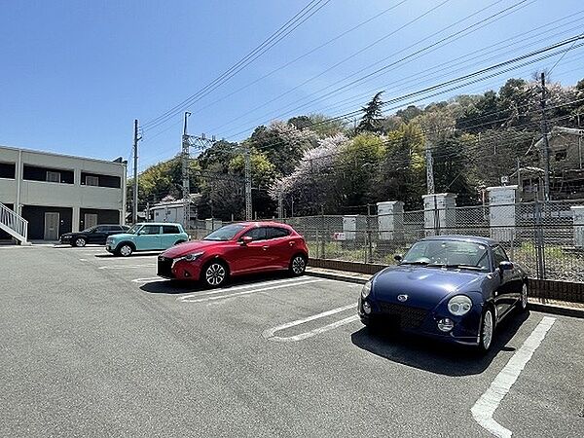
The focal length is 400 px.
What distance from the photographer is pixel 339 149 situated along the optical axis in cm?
4481

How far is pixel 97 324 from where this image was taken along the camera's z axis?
5.90 m

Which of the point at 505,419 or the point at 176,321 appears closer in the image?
the point at 505,419

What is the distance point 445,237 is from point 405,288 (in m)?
1.94

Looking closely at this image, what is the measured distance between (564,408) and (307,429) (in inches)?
88.9

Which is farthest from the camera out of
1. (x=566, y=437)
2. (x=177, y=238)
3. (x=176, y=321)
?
(x=177, y=238)

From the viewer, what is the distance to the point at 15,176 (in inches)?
1210

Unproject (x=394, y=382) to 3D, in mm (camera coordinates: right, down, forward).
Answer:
(1004, 1595, 3914)

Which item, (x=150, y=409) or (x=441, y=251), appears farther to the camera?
(x=441, y=251)

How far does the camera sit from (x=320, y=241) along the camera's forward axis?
13.5 metres

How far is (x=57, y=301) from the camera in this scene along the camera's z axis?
757 centimetres

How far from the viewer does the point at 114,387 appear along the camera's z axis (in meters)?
3.65

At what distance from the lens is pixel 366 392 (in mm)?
3650

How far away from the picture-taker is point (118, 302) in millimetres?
7535

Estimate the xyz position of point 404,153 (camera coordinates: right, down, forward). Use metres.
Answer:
(10.33, -6.04, 36.78)

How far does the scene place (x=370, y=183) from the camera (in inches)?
1507

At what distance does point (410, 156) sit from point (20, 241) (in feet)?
105

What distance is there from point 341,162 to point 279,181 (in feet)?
30.9

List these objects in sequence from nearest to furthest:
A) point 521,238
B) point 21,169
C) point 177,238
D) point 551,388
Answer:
1. point 551,388
2. point 521,238
3. point 177,238
4. point 21,169

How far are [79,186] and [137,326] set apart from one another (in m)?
32.4

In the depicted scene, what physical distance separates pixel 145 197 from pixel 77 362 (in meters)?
78.4

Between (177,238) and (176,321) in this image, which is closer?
(176,321)

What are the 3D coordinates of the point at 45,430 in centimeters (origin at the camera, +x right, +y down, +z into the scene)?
(-176, 151, 286)
